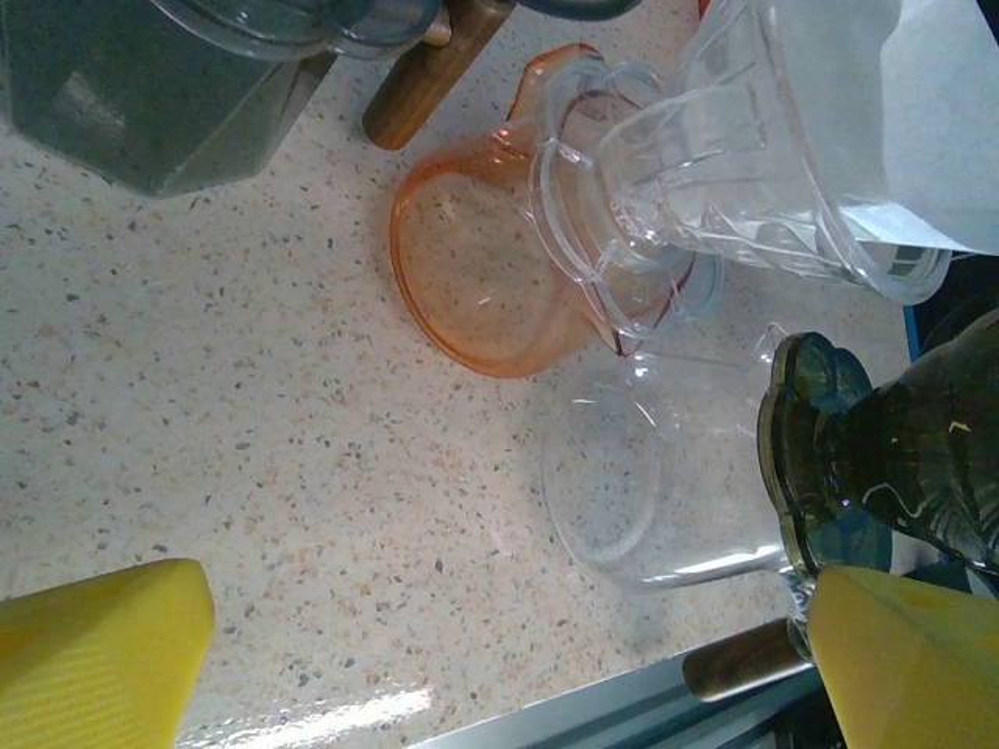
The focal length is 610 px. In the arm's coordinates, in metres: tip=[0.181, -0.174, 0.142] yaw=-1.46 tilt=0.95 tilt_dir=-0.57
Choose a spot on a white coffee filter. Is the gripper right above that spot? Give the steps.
White coffee filter: at (937, 110)
Spot straight below the gripper: (231, 548)
Error right in the image ≈ 0.129 m
Error up in the image ≈ 0.126 m
Image right, in the arm's axes = (cos(yaw), sin(yaw)) = (cos(-1.46), sin(-1.46)) = (0.111, -0.994)
Image up, in the arm's axes = (-sin(yaw), cos(yaw)) = (0.994, 0.111)
Move = error right × image right + error up × image up = 0.129 × (0.111, -0.994) + 0.126 × (0.994, 0.111) = (0.140, -0.114) m
Goal = tip + move = (0.181, -0.174) + (0.140, -0.114) = (0.321, -0.288) m
Length of the move = √(0.140² + (-0.114)²) = 0.181 m
Lined up (within 0.02 m)? 0.181 ≥ 0.02, so no
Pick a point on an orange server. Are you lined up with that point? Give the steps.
Orange server: at (470, 281)
Spot straight below the gripper: (231, 548)
Error right in the image ≈ 0.091 m
Error up in the image ≈ 0.112 m
Image right, in the arm's axes = (cos(yaw), sin(yaw)) = (cos(-1.46), sin(-1.46)) = (0.111, -0.994)
Image up, in the arm's axes = (-sin(yaw), cos(yaw)) = (0.994, 0.111)
Move = error right × image right + error up × image up = 0.091 × (0.111, -0.994) + 0.112 × (0.994, 0.111) = (0.121, -0.078) m
Goal = tip + move = (0.181, -0.174) + (0.121, -0.078) = (0.302, -0.252) m
Length of the move = √(0.121² + (-0.078)²) = 0.144 m
Lined up (within 0.02 m)? 0.144 ≥ 0.02, so no
